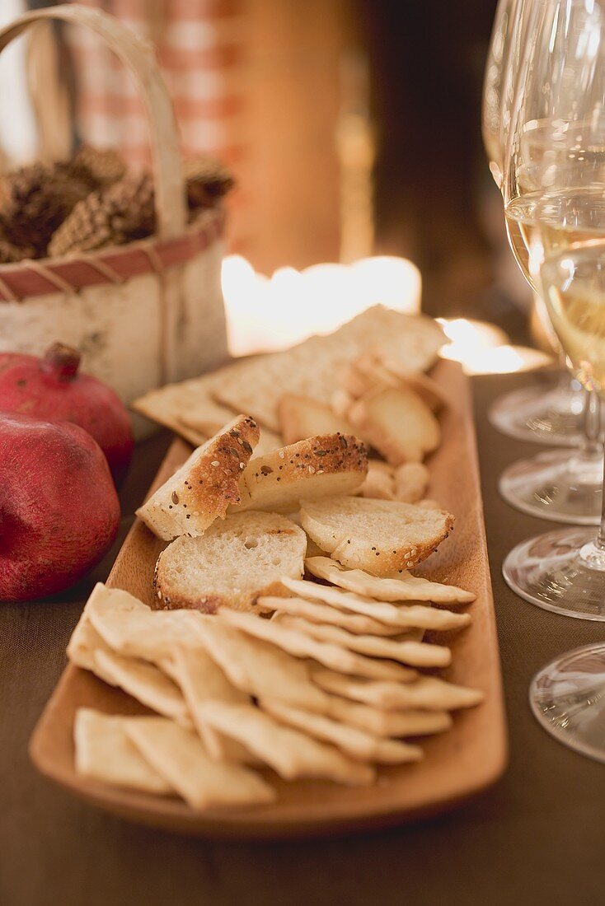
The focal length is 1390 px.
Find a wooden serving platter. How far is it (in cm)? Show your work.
Pixel: (324, 799)
Edge pixels: (99, 806), (490, 589)
Apparent span = √((490 - 99)² + (806 - 589)²) = 447 px
Real span ≈ 15.7 cm
Depth = focal length · real span / apparent span = 1390 · 15.7 / 447 = 48.8 cm
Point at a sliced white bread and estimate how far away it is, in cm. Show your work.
Pixel: (375, 532)
Edge pixels: (302, 525), (443, 537)
Apparent span = √((443 - 302)² + (537 - 525)²) = 142 px
Real span ≈ 6.2 cm
Depth = focal length · real span / apparent span = 1390 · 6.2 / 142 = 60.7 cm
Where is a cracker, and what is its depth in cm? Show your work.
Pixel: (325, 361)
Edge pixels: (214, 398), (433, 324)
Apparent span = √((433 - 214)² + (398 - 324)²) = 231 px
Real span ≈ 14.0 cm
Depth = focal length · real span / apparent span = 1390 · 14.0 / 231 = 84.2 cm
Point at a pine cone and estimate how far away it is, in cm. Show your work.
Pixel: (109, 217)
Edge pixels: (49, 249), (152, 193)
Apparent span = √((152 - 49)² + (249 - 193)²) = 117 px
Real span ≈ 6.4 cm
Depth = focal length · real span / apparent span = 1390 · 6.4 / 117 = 76.0 cm
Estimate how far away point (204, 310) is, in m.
0.834
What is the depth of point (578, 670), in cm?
55.0
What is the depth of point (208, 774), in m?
0.461
